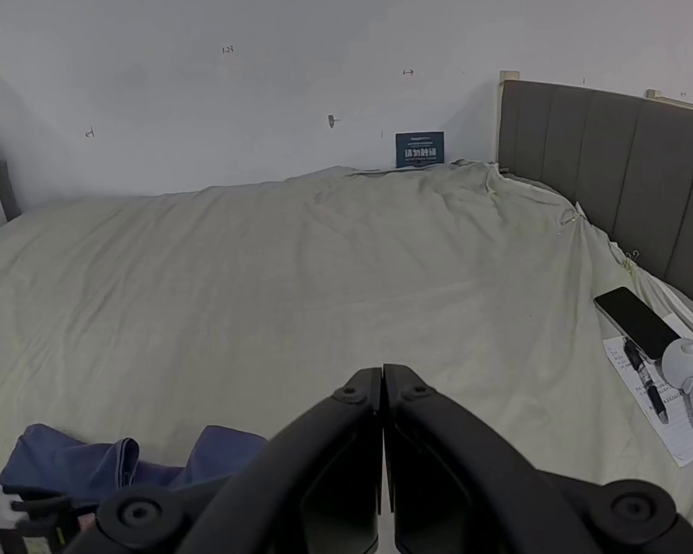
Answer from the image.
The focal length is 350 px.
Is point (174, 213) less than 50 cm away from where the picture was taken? no
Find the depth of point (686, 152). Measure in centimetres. 32.7 cm
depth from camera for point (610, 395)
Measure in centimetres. 31.8 cm
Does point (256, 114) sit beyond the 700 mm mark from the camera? yes
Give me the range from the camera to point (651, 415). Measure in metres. 0.277 m
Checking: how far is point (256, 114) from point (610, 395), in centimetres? 121.0 cm
